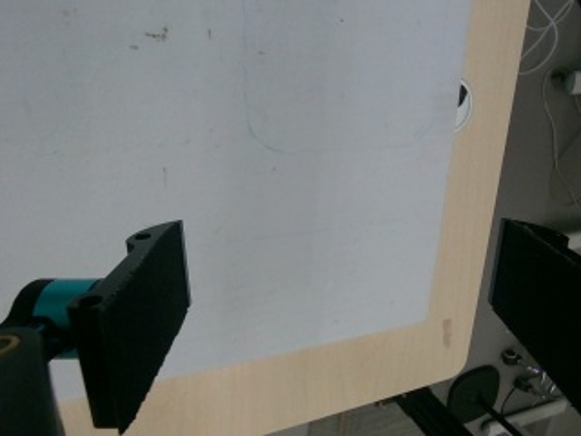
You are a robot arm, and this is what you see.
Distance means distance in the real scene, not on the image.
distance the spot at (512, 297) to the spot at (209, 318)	28.7 cm
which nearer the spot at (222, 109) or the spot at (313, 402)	the spot at (222, 109)
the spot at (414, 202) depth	39.1 cm
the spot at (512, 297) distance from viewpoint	10.0 cm
